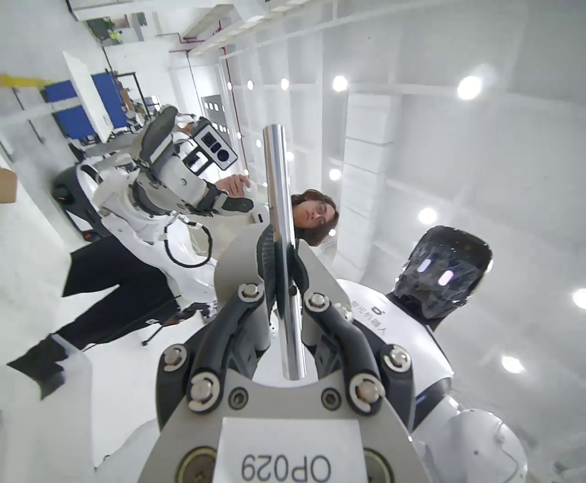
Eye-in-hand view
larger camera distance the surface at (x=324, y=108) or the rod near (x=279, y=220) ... The surface at (x=324, y=108).
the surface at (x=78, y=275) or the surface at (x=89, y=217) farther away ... The surface at (x=89, y=217).
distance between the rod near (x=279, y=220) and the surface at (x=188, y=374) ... 8 cm.
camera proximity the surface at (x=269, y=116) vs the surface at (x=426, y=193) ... The surface at (x=426, y=193).
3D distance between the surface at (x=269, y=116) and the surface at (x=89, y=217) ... 508 cm.
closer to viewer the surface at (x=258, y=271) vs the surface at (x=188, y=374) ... The surface at (x=188, y=374).
